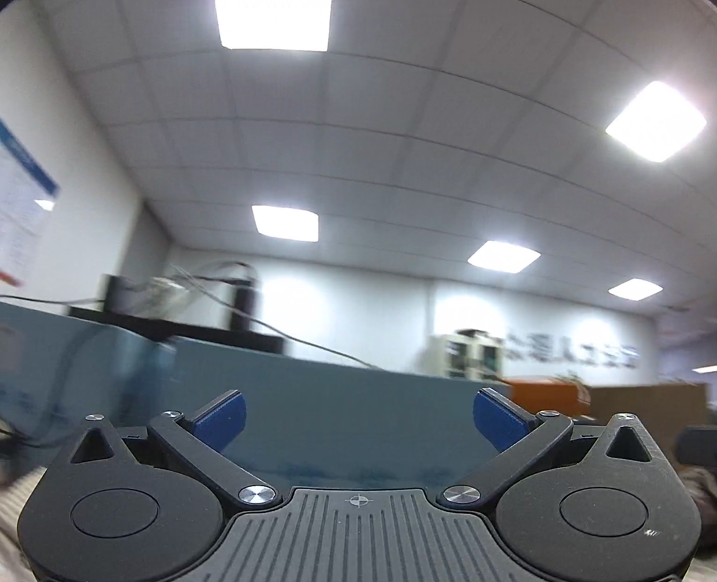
(1) The grey-blue box @ column 341, row 421 — depth?
Solution: about 0.38 metres
(2) Depth order question: does the point at column 164, row 71 come after the point at column 259, row 229 going away from the camera? Reply YES or NO.
Solution: NO
(3) Report the point-to-point distance between the point at column 467, row 164 and the grey-blue box @ column 341, row 421.
Solution: about 2.42 metres
